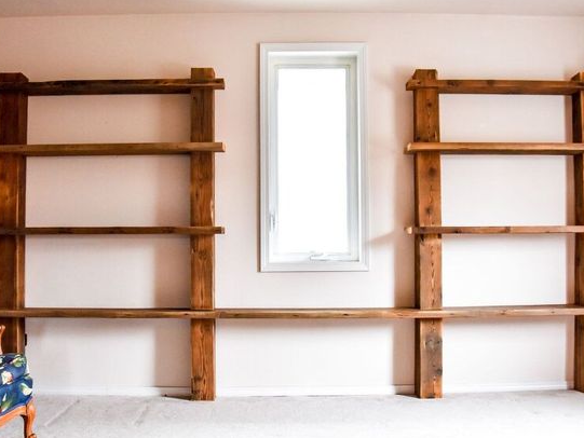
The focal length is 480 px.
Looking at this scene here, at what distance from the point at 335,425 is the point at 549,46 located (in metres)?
2.95

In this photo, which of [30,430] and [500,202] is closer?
[30,430]

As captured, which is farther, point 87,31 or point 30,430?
point 87,31

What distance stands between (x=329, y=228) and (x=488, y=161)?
119cm

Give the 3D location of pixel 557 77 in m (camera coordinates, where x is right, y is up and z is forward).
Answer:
(1.87, 1.00, 3.40)

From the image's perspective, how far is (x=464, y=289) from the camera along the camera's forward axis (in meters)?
3.31

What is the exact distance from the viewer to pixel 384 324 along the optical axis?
3.28m

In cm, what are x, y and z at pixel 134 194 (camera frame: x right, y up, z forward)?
(-109, 17, 326)

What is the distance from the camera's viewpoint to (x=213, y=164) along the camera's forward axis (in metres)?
3.15

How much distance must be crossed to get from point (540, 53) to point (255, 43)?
2.01 meters

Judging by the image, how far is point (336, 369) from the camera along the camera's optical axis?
325cm

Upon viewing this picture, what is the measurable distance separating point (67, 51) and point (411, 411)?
331 centimetres

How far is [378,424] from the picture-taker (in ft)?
8.82

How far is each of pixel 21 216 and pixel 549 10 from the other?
12.8 ft

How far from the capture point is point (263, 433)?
2.57m

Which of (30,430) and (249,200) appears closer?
(30,430)

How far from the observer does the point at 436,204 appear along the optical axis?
321cm

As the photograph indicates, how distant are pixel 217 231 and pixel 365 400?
1453 millimetres

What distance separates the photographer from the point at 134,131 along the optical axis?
329 cm

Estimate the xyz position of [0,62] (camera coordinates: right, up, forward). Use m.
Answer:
(-2.06, 1.11, 3.31)

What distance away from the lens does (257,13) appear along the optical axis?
10.9 feet
